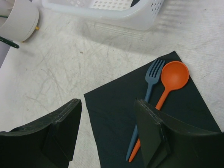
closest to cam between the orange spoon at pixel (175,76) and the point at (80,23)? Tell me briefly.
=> The orange spoon at pixel (175,76), it seems.
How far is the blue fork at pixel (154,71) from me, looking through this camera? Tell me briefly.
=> That's 251 mm.
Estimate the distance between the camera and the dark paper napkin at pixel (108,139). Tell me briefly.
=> Maybe 275 mm.
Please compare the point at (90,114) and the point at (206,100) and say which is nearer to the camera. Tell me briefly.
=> The point at (206,100), by the look of it.
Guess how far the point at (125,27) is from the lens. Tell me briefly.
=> 301 mm, roughly.
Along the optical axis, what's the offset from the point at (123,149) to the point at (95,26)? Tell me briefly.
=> The point at (95,26) is 109 mm farther back.
